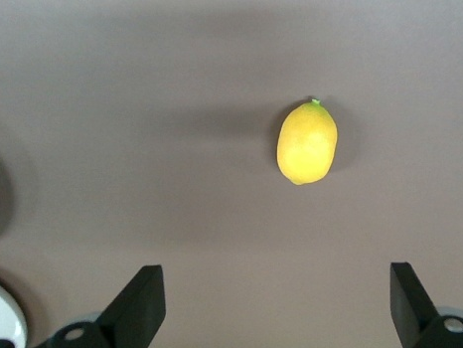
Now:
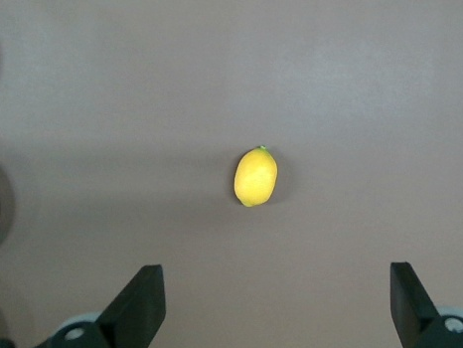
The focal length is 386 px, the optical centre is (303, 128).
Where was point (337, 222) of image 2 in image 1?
[418, 194]
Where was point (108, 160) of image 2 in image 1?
[108, 124]
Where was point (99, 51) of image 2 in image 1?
out of view
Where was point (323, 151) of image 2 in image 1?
[402, 102]
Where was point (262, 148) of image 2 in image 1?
[315, 103]
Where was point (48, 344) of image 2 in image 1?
on the gripper
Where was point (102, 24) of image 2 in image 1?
out of view
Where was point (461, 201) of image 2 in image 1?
out of view
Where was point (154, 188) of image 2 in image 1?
[173, 157]
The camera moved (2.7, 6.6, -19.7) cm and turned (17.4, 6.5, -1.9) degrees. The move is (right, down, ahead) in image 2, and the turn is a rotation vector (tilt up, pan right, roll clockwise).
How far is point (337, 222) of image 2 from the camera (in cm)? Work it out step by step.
In image 1: (418, 194)
Lens distortion: small
With the camera's turn undone = (418, 194) rotated by (-17.4, -6.5, 1.9) degrees = (377, 325)
Parallax in y = 325 - 222 = 103 px
Pixels from centre = 325 - 128 = 197 px
Depth = (focal length · move down - pixels from centre · move ahead) / parallax = (386 · 6.6 - 197 · (-19.7)) / 103 = (2547.6 - (-3880.9)) / 103 = 6428.5 / 103 = 62.4 cm
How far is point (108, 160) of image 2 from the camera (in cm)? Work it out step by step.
In image 1: (108, 124)
Lens distortion: small
With the camera's turn undone = (108, 124) rotated by (-17.4, -6.5, 1.9) degrees = (37, 241)
Parallax in y = 241 - 160 = 81 px
Pixels from centre = 241 - 128 = 113 px
Depth = (focal length · move down - pixels from centre · move ahead) / parallax = (386 · 6.6 - 113 · (-19.7)) / 81 = (2547.6 - (-2226.1)) / 81 = 4773.7 / 81 = 58.9 cm
